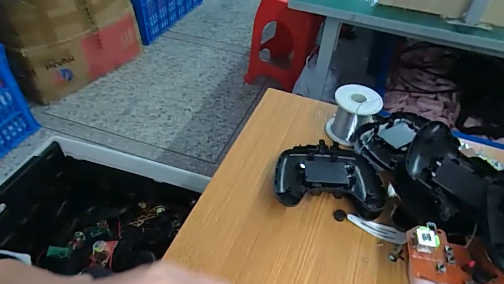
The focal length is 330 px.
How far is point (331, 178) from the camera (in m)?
0.38
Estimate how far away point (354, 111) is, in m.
0.44
